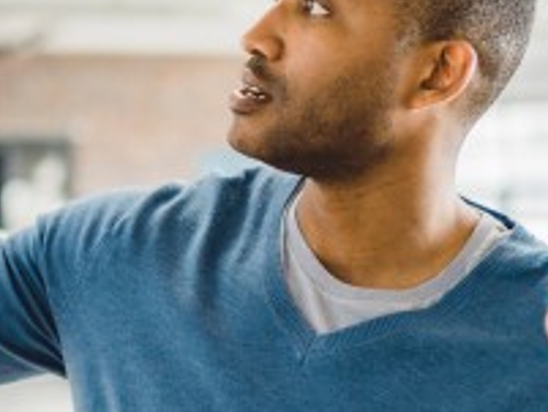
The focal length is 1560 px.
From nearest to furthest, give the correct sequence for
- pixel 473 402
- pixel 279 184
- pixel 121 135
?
pixel 473 402, pixel 279 184, pixel 121 135

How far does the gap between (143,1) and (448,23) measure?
802 cm

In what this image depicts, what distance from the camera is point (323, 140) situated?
1.57 m

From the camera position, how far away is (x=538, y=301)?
149 cm

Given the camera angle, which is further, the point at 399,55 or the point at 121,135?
the point at 121,135

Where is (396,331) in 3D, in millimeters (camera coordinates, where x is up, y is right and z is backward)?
(-117, 112, -1480)

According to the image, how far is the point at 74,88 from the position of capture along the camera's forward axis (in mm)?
13254

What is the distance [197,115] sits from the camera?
1368 cm

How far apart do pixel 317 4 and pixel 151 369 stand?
0.41m

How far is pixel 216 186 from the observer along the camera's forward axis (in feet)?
5.64

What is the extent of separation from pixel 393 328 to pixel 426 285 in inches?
2.7

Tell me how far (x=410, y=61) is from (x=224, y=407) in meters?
0.42

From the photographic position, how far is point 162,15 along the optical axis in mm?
9824

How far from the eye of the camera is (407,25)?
5.36 feet

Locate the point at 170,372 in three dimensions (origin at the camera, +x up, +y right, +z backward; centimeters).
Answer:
(-16, -10, -153)

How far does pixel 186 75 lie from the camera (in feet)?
44.9

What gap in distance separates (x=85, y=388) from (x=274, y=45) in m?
0.40

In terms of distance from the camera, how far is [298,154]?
1.57 meters

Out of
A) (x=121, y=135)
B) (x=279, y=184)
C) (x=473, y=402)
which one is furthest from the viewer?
(x=121, y=135)

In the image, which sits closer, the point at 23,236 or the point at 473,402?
the point at 473,402

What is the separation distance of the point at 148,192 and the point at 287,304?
0.27 m

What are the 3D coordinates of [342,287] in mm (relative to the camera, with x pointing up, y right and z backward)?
(-80, 65, -1541)
